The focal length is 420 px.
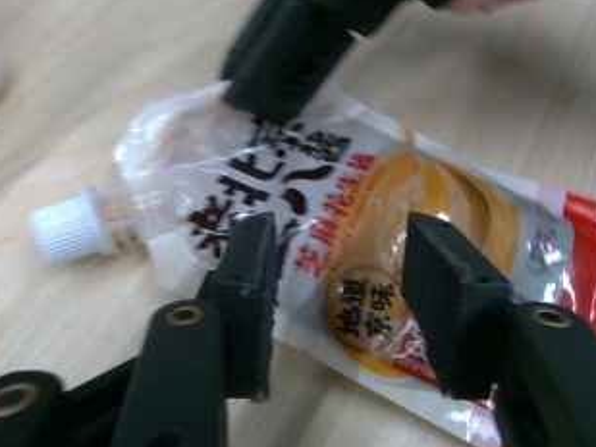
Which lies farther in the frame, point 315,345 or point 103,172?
point 103,172

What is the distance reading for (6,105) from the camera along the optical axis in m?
0.156

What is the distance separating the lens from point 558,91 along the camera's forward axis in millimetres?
178

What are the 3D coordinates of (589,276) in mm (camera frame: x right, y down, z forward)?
(83, 15, 117)

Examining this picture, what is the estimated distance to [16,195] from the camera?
14.1 cm

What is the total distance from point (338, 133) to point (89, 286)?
0.319 feet

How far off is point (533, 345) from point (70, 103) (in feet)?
0.551

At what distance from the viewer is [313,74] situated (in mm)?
130

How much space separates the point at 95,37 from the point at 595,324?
206mm

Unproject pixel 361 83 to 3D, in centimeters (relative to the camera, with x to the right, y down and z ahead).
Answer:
(2.6, -5.8, 17.2)

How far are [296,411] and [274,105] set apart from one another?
0.094 metres

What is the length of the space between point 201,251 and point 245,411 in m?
0.049

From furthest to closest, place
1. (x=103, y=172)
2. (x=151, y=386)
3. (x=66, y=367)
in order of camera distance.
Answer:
(x=103, y=172) → (x=66, y=367) → (x=151, y=386)

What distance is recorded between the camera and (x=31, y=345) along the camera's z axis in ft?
0.399

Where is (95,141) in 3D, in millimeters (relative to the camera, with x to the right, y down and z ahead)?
(-73, -30, 152)

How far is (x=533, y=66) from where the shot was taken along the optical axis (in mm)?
183

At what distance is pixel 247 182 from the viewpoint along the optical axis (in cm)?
14.0

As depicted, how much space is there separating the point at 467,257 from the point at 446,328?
14 mm

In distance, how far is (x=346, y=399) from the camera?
0.396 ft

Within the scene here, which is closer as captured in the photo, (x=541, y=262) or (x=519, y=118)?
(x=541, y=262)

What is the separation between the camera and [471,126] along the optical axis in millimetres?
166

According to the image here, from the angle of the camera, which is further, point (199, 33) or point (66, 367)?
point (199, 33)

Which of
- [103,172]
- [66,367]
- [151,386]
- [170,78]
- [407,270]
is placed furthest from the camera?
[170,78]
